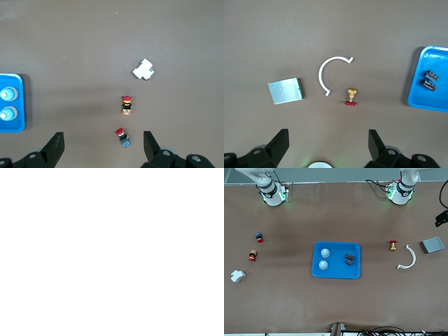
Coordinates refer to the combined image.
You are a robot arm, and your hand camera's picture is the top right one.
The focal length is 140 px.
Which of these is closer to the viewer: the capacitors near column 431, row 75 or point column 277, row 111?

The closer one is the capacitors near column 431, row 75.

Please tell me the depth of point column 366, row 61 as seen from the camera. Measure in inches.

Around 22.9 inches.

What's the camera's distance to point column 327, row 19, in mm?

Approximately 548 millimetres.

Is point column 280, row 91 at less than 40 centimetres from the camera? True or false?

false

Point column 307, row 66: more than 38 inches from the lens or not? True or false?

false

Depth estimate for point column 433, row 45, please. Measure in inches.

Roughly 20.7 inches.

